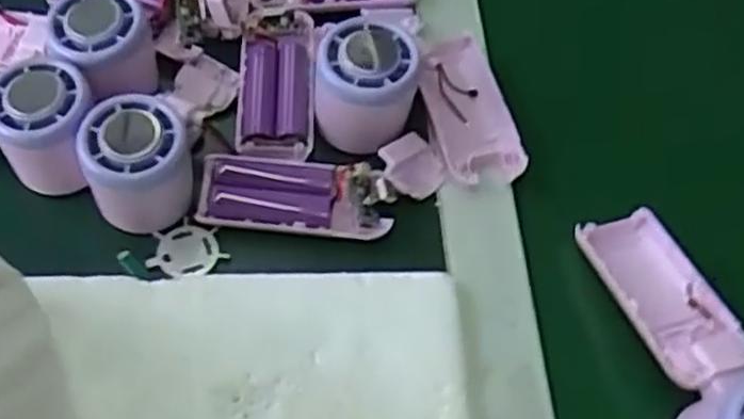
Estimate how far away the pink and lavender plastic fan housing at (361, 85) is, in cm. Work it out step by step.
Opposite edges: (363, 16), (363, 155)
Real size ≈ 7.9 cm
Size in pixels = 155 − 16 = 139 px
Focal length ≈ 800 px
Distance = focal length × real size / size in pixels = 800 × 7.9 / 139 = 45.5 cm
